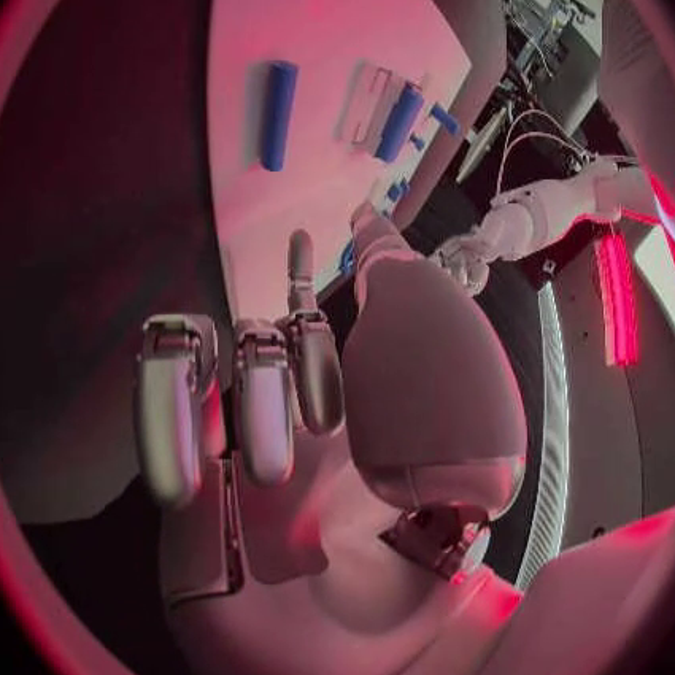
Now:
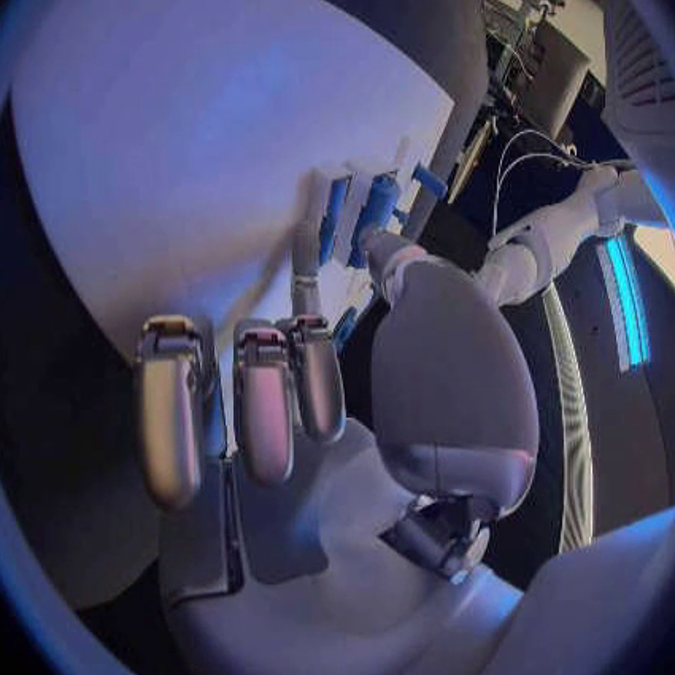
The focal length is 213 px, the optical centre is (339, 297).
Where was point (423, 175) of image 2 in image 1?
[441, 115]
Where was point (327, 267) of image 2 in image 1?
[355, 159]
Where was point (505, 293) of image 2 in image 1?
[502, 244]
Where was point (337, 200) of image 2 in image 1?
[379, 86]
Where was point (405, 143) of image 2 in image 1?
[428, 79]
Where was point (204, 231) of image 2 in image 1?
[293, 57]
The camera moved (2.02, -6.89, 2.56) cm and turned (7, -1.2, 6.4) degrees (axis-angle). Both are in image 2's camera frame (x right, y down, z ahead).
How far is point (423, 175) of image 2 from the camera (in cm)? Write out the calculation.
Match in image 1: (441, 115)
Lens distortion: too large to triangulate
Depth by eye ≈ 21.8 cm
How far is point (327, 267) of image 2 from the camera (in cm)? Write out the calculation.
Match in image 1: (355, 159)
Lens distortion: too large to triangulate
Depth by eye ≈ 19.0 cm
